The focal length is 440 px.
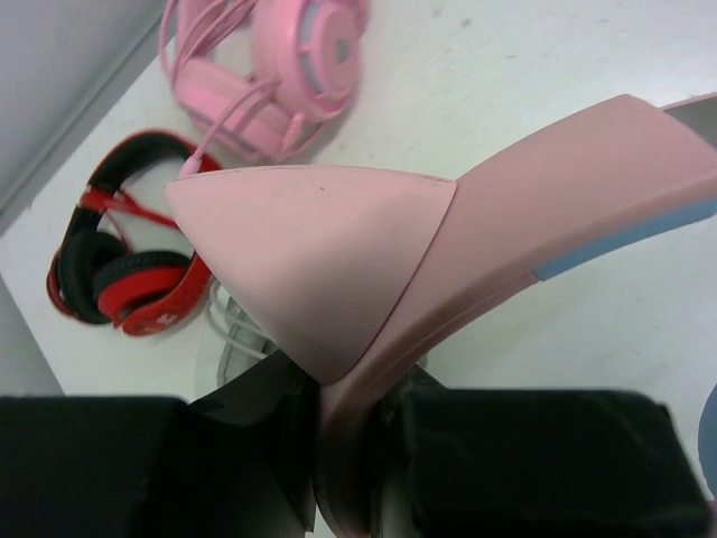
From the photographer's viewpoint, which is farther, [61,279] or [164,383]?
[164,383]

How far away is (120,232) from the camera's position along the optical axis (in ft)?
1.48

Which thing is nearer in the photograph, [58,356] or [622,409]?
[622,409]

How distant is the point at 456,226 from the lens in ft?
0.27

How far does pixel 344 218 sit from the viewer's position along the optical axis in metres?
0.09

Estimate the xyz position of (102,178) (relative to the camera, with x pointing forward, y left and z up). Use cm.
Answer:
(43.1, 25.7, 9.5)

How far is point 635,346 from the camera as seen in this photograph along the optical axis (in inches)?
12.34

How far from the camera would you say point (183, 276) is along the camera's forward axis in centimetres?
37.5

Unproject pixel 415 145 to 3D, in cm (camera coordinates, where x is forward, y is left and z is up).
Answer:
(36.2, -4.4, 10.7)

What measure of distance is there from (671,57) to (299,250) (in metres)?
0.35

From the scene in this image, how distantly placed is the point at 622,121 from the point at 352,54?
11.66 inches

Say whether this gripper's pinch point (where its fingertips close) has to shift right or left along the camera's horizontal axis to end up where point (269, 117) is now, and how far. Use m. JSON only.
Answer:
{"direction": "left", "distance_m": 0.061}

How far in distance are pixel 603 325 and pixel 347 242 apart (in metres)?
0.30

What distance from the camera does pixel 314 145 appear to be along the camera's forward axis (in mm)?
391

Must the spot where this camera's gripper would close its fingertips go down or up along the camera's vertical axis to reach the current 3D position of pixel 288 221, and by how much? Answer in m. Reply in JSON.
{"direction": "up", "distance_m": 0.027}

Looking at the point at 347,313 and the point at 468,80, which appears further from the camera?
the point at 468,80

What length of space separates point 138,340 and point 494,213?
46.8cm

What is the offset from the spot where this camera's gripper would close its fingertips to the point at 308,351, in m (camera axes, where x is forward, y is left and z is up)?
(-0.065, 0.004, 0.002)

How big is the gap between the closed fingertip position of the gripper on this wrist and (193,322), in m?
0.33

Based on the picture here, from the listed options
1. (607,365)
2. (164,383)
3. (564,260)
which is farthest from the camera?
(164,383)

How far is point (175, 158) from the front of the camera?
0.43m

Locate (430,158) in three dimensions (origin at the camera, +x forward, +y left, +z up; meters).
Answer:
(0.358, -0.057, 0.095)

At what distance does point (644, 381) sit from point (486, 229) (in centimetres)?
31.0

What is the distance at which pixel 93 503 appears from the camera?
0.03m

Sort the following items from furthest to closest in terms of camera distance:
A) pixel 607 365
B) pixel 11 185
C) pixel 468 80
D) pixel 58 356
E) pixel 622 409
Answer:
pixel 11 185, pixel 58 356, pixel 468 80, pixel 607 365, pixel 622 409

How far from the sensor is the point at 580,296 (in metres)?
0.32

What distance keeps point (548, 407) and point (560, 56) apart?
0.37 metres
